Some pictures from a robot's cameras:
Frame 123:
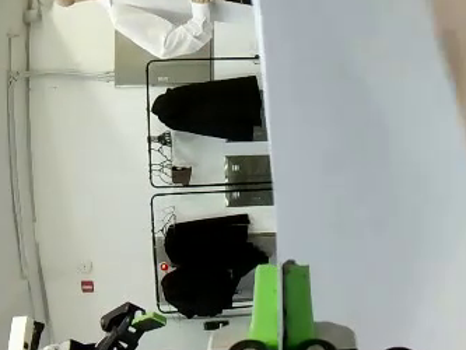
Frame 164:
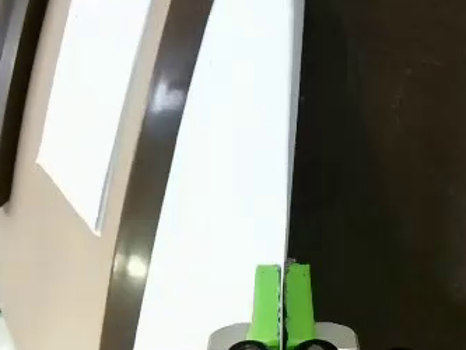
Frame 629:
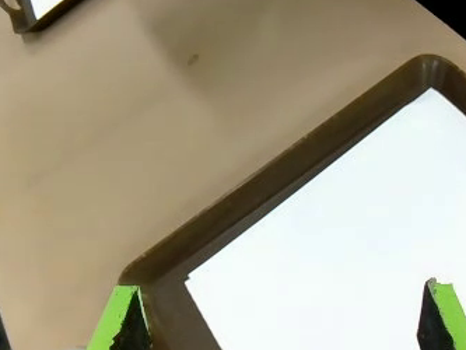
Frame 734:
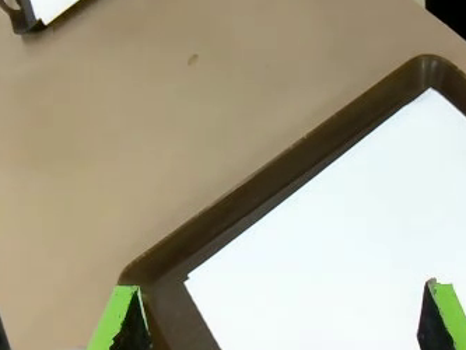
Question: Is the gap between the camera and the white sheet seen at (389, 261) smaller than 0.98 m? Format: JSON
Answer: {"estimate": true}

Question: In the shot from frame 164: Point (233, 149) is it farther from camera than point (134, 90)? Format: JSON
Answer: {"estimate": false}

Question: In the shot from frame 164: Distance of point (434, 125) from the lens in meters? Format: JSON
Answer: {"estimate_m": 0.16}

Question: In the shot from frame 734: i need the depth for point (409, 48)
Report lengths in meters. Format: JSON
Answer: {"estimate_m": 0.49}

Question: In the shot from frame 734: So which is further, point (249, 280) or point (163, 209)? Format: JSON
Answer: {"estimate": "point (163, 209)"}

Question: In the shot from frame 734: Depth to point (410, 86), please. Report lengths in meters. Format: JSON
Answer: {"estimate_m": 0.46}

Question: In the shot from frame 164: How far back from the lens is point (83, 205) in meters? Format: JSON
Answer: {"estimate_m": 0.44}

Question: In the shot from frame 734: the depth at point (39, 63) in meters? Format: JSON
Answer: {"estimate_m": 0.70}

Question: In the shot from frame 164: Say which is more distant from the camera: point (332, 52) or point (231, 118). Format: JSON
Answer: {"estimate": "point (231, 118)"}

